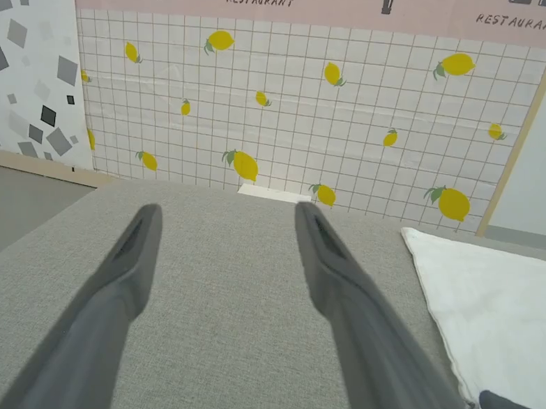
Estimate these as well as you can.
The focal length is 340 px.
### What distance is the point at (445, 125) from the camera at in millimeters?
941 millimeters.

### What distance is the point at (331, 378) from the camera at in millimeters?
292 millimeters.

### What distance is the point at (179, 155) from the camera at in millimeters?
1109 millimeters.

